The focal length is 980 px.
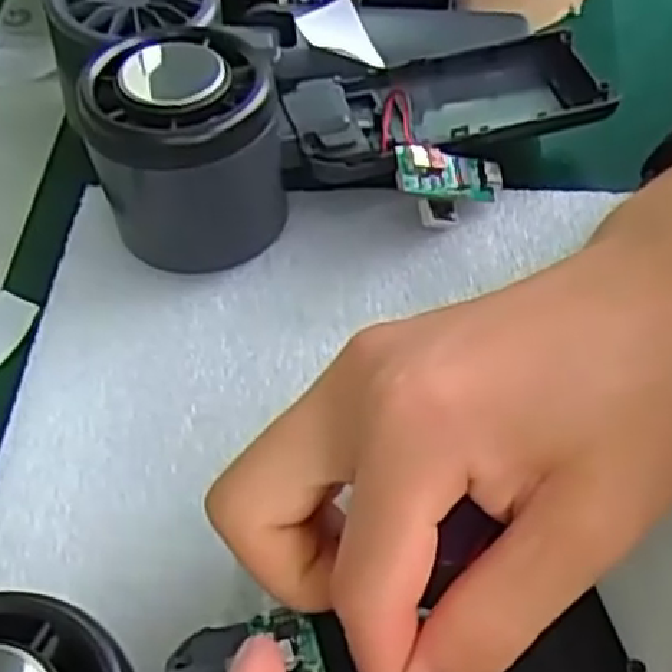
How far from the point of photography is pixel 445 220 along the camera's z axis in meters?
0.309

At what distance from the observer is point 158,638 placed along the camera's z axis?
24.9cm

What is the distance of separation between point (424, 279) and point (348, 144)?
0.047m

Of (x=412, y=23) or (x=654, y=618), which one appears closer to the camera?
(x=654, y=618)

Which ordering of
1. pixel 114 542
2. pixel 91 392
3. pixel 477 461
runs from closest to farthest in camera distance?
pixel 477 461 < pixel 114 542 < pixel 91 392

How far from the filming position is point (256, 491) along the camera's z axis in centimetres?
20.7

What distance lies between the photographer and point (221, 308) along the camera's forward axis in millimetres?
306

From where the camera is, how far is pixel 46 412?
0.950 ft

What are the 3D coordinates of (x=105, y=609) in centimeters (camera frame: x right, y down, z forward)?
(-5.8, 7.0, 25.3)

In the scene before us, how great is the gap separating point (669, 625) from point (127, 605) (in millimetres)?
138

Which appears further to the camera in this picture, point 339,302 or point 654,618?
point 339,302

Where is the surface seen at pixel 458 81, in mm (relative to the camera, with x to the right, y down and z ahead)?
(42, -87, 334)

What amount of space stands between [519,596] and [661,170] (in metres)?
0.130

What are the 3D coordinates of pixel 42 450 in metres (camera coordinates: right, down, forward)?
(-0.081, 0.032, 0.282)

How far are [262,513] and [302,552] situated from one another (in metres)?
0.014

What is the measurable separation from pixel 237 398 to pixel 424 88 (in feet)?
0.411

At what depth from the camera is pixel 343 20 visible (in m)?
0.346

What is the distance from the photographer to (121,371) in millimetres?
295

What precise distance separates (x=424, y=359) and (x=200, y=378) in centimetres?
11.4

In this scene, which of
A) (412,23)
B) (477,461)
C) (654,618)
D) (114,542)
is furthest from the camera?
(412,23)

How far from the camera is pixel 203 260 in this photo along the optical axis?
31.1 cm

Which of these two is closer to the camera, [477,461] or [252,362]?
[477,461]

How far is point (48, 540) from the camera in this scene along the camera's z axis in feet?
0.872
